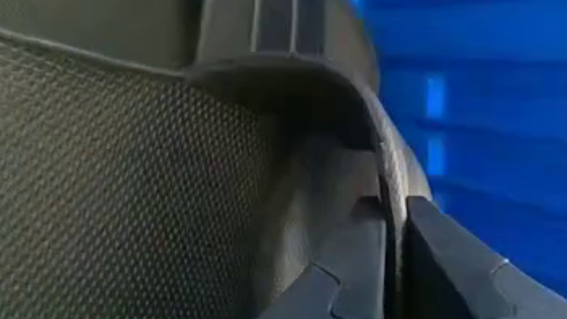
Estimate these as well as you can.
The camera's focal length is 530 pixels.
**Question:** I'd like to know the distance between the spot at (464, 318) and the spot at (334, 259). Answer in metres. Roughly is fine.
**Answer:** 0.02

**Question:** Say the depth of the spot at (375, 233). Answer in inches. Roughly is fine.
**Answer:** 3

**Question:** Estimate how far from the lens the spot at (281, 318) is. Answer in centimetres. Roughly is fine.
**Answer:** 6

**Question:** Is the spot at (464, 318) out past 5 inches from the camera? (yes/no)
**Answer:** no

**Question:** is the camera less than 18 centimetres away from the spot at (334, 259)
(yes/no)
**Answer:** yes

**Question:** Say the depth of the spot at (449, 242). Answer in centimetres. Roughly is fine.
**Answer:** 8

